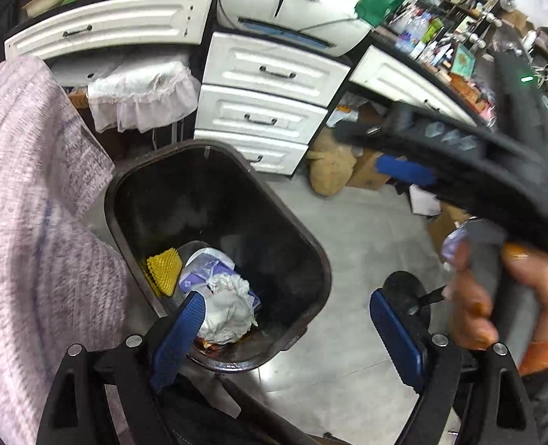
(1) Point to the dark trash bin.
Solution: column 310, row 255
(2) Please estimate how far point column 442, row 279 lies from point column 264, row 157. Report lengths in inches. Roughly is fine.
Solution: approximately 47 in
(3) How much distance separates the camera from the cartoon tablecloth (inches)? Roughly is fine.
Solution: cartoon tablecloth not visible
